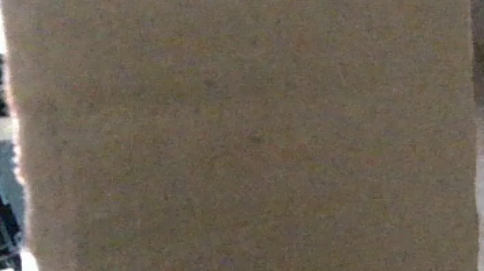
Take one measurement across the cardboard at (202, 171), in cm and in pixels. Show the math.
Real size ≈ 5.2 cm
Endpoints: (24, 179), (474, 160)
Size in the image = sqrt((474 - 24)^2 + (179 - 160)^2) = 450 px
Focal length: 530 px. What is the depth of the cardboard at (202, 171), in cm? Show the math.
Depth = focal length * real size / size in the image = 530 * 5.2 / 450 = 6.1 cm
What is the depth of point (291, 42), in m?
0.061
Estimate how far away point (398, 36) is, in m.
0.063
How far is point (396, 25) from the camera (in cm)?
6.3
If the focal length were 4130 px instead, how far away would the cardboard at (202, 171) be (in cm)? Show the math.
Depth = focal length * real size / size in the image = 4130 * 5.2 / 450 = 47.7 cm
